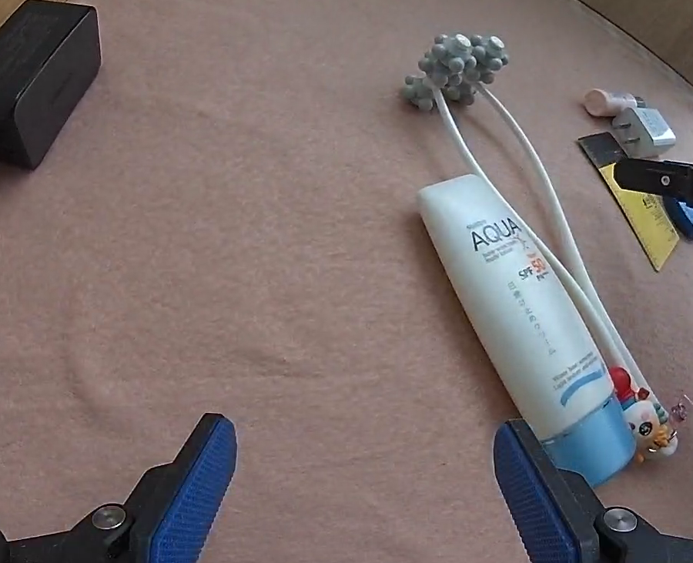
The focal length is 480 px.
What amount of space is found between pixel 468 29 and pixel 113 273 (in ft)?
0.872

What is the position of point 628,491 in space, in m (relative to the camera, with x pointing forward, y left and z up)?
(0.184, -0.135, -0.101)

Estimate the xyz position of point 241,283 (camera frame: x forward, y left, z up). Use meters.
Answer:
(0.170, 0.038, -0.001)

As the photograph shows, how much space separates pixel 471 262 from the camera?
18.0 cm

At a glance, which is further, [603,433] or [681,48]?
[681,48]

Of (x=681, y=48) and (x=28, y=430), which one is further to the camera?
(x=681, y=48)

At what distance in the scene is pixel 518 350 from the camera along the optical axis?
169 mm

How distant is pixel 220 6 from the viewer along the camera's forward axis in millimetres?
224

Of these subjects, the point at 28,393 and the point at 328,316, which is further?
the point at 328,316

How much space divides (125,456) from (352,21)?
247 millimetres

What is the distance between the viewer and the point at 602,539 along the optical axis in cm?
6.5

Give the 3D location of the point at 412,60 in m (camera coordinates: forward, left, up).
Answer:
(0.248, -0.036, 0.126)

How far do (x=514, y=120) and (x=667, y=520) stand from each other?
0.752ft

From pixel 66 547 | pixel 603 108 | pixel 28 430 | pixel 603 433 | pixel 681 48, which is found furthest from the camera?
pixel 681 48

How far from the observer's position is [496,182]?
229mm

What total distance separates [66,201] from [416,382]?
15.2 centimetres

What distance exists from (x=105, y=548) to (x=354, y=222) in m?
0.154

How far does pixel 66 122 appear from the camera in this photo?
0.172 meters

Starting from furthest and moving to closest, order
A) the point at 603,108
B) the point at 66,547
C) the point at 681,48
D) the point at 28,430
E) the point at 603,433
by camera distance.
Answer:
the point at 681,48 > the point at 603,108 > the point at 603,433 > the point at 28,430 > the point at 66,547

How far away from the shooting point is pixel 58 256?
152 millimetres

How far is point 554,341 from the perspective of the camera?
16.8cm

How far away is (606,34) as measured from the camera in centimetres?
37.2

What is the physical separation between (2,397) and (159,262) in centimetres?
7.6
